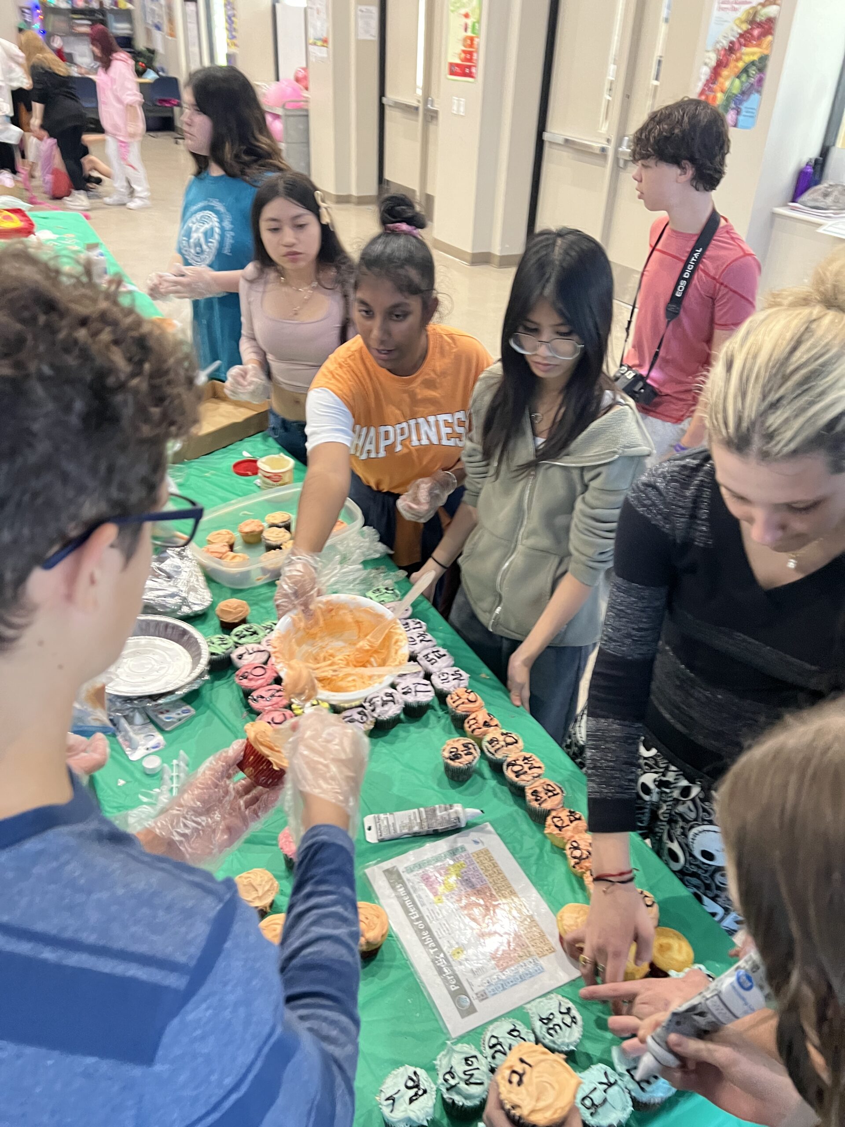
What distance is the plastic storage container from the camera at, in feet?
6.0
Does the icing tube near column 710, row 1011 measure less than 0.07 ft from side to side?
No
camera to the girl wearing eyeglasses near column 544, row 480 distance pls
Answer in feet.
5.1
